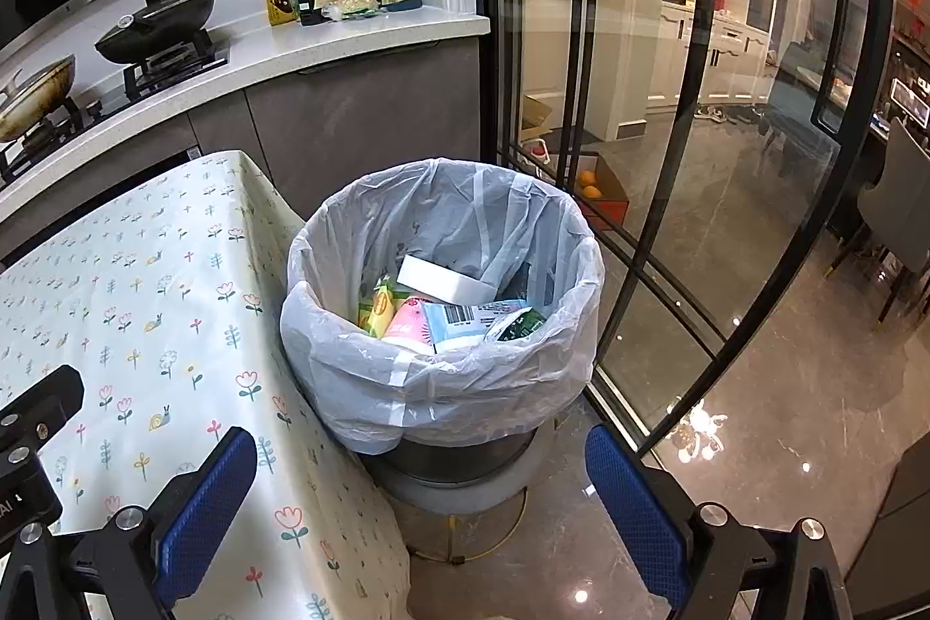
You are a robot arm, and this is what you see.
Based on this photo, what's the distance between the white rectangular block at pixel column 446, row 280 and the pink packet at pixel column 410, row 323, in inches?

Estimated: 2.2 in.

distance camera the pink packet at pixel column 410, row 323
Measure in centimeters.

Estimated at 40.6 cm.

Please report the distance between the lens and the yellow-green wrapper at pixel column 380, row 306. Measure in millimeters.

Maybe 425 mm.

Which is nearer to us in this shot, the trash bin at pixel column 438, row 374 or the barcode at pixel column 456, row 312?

I'd say the trash bin.

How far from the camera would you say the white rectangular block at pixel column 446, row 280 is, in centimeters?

Roughly 40.2 cm from the viewpoint.

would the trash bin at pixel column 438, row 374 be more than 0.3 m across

no

